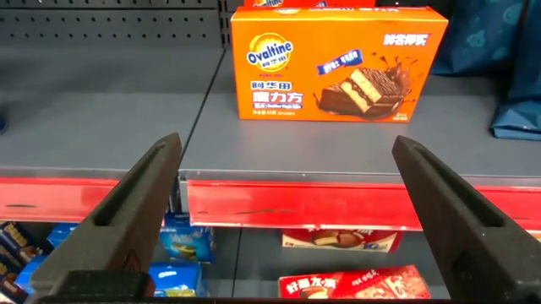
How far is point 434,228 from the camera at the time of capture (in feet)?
0.305

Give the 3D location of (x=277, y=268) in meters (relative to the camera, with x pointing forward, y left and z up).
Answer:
(0.616, -0.019, -0.261)

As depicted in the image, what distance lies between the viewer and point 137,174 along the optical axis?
9.3 cm

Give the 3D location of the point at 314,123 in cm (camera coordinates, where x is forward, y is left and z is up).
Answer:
(29.0, -4.7, 3.0)

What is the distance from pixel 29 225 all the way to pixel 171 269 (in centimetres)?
34.2

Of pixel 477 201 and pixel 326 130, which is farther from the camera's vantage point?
pixel 326 130

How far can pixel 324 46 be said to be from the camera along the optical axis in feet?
0.797

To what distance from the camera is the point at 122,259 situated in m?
0.071

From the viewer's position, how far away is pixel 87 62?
0.422 metres

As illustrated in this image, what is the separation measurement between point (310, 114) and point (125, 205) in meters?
0.229

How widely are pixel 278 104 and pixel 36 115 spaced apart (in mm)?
274

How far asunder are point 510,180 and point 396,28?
15.7 centimetres

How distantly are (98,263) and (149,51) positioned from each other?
46.8 cm

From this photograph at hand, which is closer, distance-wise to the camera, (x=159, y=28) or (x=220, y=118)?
(x=220, y=118)

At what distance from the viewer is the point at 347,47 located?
242 mm

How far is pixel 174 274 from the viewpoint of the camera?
1.557 feet

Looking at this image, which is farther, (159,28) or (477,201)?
(159,28)

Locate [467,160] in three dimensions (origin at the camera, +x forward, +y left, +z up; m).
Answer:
(0.244, -0.176, -0.007)

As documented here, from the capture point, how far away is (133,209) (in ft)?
0.263

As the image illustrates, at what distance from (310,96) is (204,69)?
19.4 cm

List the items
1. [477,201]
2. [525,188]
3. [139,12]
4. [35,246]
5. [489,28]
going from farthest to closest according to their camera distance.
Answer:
[35,246], [139,12], [489,28], [525,188], [477,201]

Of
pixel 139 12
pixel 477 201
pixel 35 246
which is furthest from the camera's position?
pixel 35 246

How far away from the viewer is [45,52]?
444 mm
